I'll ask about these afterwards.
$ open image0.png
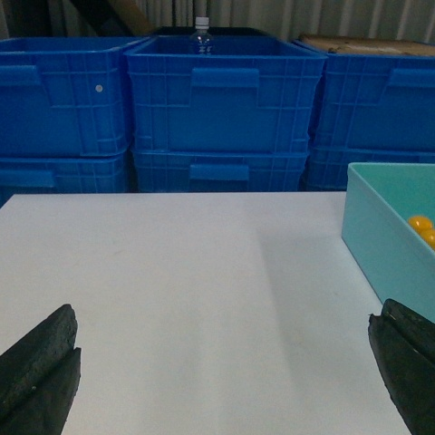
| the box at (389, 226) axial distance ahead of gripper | 23.9 cm. |
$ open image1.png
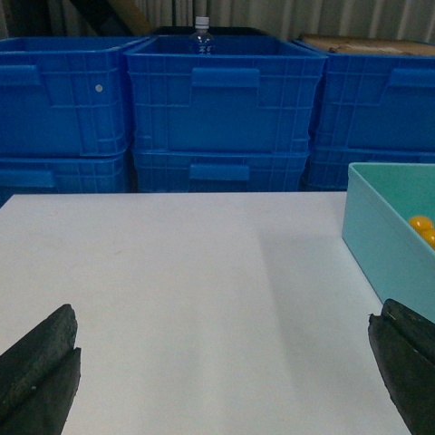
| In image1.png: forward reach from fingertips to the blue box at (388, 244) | 23.3 cm. |
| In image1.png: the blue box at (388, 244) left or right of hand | Right. |
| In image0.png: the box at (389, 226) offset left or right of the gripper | 18.2 cm right. |
